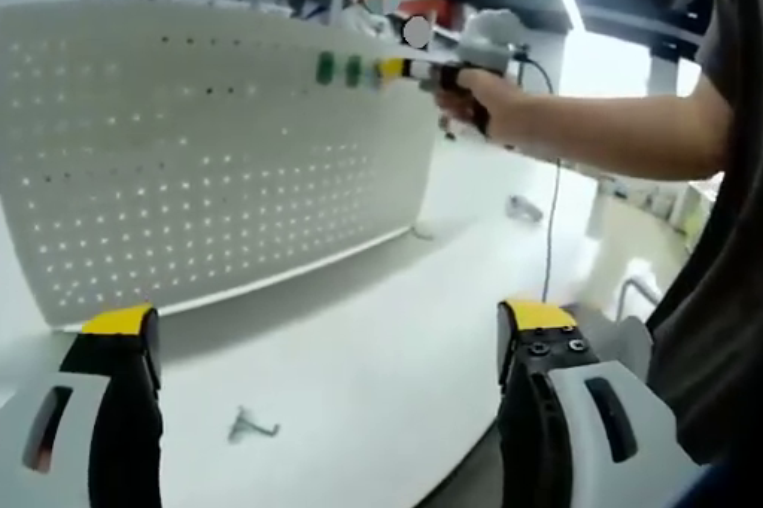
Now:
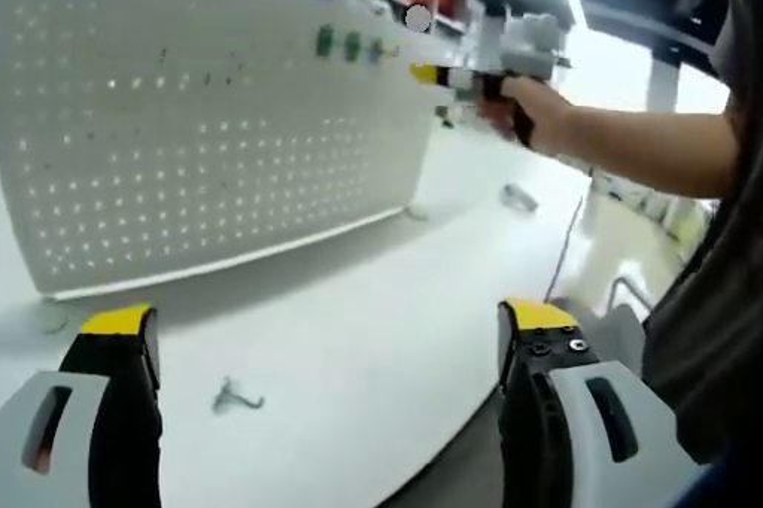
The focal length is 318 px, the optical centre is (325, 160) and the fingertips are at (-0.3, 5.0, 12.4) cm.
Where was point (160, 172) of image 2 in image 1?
[165, 206]
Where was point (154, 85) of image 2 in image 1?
[154, 119]
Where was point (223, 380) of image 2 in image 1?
[237, 409]
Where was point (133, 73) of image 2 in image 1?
[133, 108]
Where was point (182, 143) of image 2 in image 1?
[186, 177]
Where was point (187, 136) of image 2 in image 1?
[190, 169]
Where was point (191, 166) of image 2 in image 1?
[196, 199]
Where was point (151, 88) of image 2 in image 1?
[152, 122]
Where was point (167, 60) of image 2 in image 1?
[167, 93]
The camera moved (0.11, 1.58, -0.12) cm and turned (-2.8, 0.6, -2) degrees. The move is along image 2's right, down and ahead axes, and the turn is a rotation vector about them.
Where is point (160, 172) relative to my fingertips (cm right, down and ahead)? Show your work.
Match in image 1: (165, 206)
Lens distortion: too large to triangulate
Depth by eye ≈ 31.8 cm
Right of the camera ≈ -18.2 cm
Down from the camera ≈ 1.3 cm
Offset = (right, down, depth) − fingertips = (-18.2, 1.3, 31.8) − (-0.3, 5.0, 12.4) = (-17.9, -3.7, 19.4) cm
Would the fingertips close on that exact spot? no
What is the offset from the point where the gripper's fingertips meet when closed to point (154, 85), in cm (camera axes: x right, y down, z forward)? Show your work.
Match in image 1: (154, 119)
Lens distortion: too large to triangulate
Depth by eye ≈ 28.1 cm
Right of the camera ≈ -17.2 cm
Down from the camera ≈ -7.6 cm
Offset = (right, down, depth) − fingertips = (-17.2, -7.6, 28.1) − (-0.3, 5.0, 12.4) = (-16.9, -12.6, 15.7) cm
Would the fingertips close on that exact spot? no
